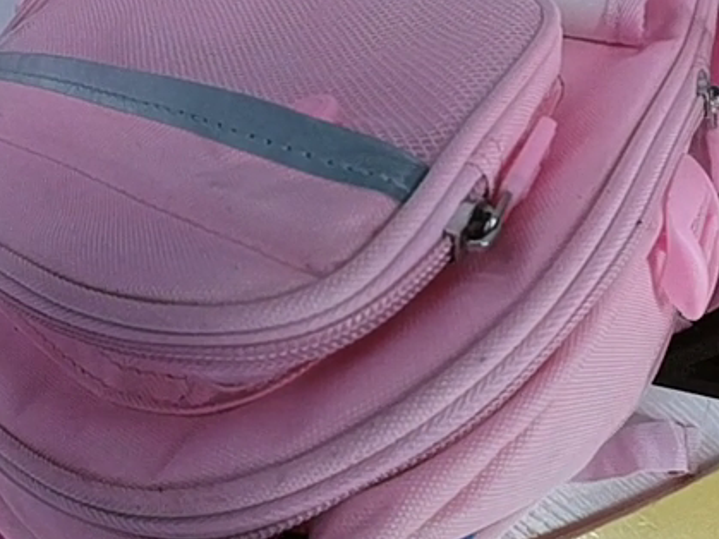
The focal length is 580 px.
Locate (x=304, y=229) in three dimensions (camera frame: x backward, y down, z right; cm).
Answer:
(-9.5, -0.7, -0.9)

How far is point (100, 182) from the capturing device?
114mm

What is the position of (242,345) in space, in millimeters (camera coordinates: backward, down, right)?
(-88, 12, -18)

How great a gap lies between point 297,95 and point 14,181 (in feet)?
0.23

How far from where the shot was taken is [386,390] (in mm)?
85

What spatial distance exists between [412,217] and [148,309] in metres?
0.05

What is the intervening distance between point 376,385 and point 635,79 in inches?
3.78

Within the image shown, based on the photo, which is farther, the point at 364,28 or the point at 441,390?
the point at 364,28

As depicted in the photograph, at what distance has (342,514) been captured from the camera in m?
0.08

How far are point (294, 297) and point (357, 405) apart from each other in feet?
0.06

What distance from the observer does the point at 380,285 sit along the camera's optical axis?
0.295 ft

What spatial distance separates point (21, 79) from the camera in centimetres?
14.6

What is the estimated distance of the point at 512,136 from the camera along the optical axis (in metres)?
0.10

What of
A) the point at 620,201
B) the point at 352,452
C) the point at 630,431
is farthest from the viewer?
the point at 630,431

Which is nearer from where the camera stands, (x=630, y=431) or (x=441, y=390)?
(x=441, y=390)

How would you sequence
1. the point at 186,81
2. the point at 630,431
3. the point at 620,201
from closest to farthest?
1. the point at 620,201
2. the point at 186,81
3. the point at 630,431

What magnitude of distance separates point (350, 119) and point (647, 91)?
0.07 m

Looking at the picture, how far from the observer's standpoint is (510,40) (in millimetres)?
112

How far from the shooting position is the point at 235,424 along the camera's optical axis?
9.1 cm

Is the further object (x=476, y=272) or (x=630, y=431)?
(x=630, y=431)

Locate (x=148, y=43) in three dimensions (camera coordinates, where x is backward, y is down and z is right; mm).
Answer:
(-138, -59, -55)

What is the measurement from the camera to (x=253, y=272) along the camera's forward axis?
9.3 centimetres

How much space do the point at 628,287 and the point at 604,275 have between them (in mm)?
13
